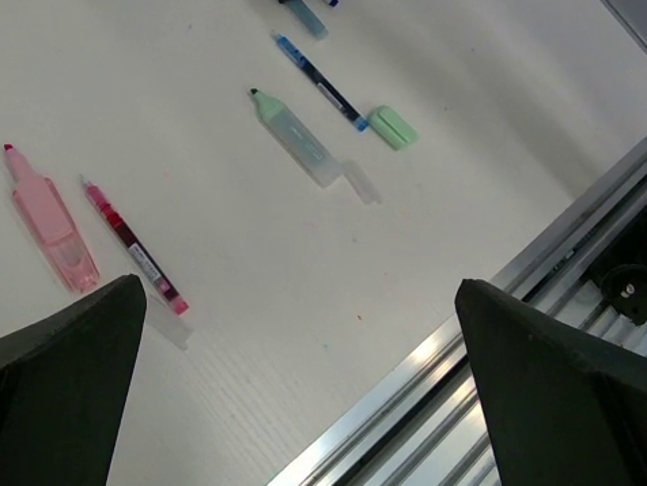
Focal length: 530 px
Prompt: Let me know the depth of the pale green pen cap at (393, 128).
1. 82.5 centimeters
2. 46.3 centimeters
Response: 2

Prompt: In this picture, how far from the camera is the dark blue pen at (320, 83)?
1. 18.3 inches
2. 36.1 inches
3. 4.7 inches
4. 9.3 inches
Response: 1

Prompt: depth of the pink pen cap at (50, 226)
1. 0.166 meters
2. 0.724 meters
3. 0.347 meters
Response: 3

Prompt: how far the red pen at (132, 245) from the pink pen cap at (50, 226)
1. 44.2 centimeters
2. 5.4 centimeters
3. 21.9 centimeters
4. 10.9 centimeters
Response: 2

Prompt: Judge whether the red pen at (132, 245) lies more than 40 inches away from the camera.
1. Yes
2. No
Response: 2

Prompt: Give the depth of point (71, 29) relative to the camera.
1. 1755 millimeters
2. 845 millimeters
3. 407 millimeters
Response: 3

